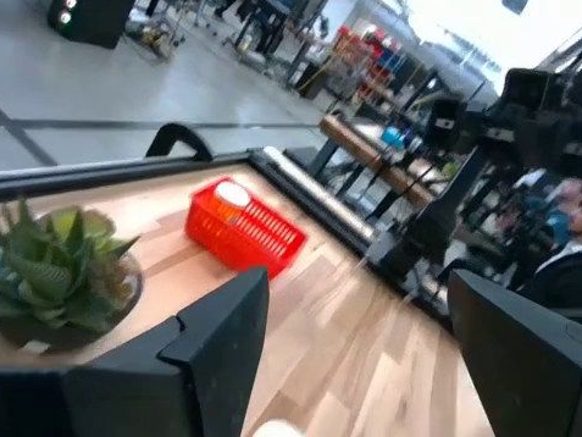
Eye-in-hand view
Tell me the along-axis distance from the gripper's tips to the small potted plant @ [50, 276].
0.110 metres
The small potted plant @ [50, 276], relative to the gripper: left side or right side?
left
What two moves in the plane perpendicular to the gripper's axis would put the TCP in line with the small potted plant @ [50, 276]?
left 0.175 metres, down 0.055 metres
